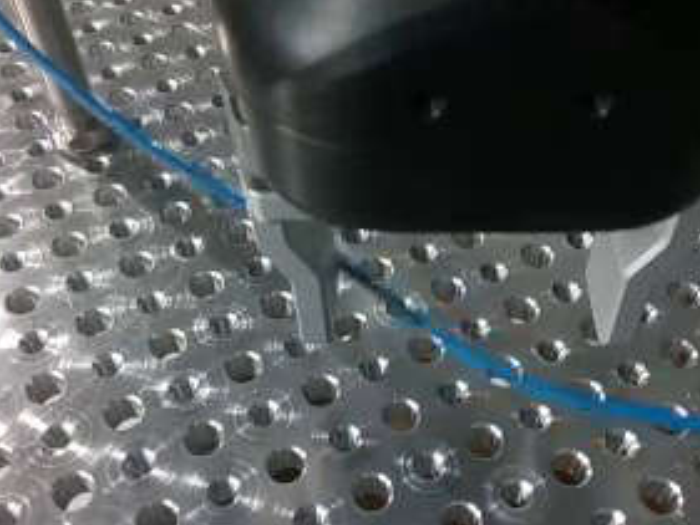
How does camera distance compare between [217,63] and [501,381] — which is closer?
[501,381]

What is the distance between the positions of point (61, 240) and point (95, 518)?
0.083 m

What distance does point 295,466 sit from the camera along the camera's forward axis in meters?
0.174

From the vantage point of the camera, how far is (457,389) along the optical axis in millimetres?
180

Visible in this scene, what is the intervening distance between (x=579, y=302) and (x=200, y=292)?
9.9cm

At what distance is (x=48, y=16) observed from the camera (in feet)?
0.670

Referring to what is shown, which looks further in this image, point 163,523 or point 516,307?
point 516,307

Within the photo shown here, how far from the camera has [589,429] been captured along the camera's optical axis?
0.171 meters

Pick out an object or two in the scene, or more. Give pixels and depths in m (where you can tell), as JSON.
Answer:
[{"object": "post", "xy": [41, 46], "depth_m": 0.209}, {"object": "blue cable", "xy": [521, 381]}]

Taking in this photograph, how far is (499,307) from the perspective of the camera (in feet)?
0.638

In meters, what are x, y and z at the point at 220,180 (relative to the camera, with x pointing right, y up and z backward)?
(-0.038, 0.024, -0.226)

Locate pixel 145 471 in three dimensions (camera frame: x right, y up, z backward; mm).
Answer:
(-44, -46, -168)

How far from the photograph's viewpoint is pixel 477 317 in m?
0.193

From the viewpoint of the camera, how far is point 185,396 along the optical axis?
0.593 ft

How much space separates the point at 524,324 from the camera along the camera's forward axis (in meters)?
0.190

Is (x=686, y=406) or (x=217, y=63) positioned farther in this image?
(x=217, y=63)

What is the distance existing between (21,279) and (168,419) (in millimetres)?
60

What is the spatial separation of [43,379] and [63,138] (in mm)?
81
